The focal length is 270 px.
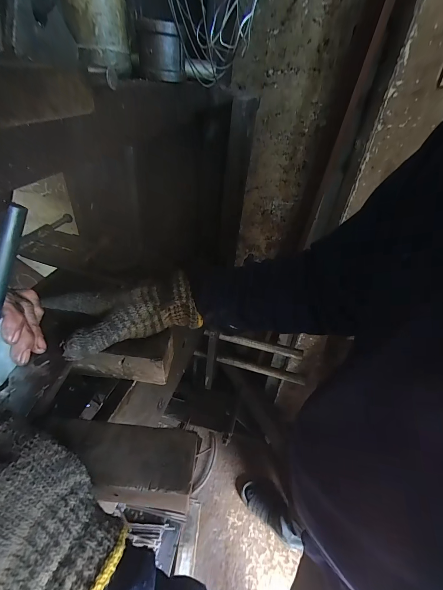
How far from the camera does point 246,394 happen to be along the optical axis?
1.053m

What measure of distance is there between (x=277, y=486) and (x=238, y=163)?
3.932ft

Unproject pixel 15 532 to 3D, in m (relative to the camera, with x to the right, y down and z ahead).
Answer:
(-0.119, 0.137, 0.156)

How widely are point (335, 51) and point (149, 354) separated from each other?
2.404 feet

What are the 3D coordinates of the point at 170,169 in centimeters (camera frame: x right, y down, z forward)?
(-10.5, -26.0, 56.0)

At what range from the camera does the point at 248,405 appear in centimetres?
104.4

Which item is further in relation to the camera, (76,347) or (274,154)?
(274,154)

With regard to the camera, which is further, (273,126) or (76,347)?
(273,126)

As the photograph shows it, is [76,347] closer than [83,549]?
No

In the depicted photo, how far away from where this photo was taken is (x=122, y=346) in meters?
0.308

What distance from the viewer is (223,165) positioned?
1.766 feet

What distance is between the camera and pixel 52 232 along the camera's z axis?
1.799 ft

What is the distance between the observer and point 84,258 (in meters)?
0.488

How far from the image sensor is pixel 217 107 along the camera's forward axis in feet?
1.404

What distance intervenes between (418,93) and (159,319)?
58.4 centimetres

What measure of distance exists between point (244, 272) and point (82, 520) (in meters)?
0.303

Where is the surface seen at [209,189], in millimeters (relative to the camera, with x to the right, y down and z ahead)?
(-28, -237, 608)

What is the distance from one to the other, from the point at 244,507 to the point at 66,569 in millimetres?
1114

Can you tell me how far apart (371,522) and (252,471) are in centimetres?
106.4

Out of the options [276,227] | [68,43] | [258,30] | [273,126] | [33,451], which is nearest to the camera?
[33,451]

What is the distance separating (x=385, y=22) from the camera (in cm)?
46.2

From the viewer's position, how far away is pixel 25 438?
0.646 feet

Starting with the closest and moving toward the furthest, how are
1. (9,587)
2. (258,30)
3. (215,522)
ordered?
(9,587) → (258,30) → (215,522)
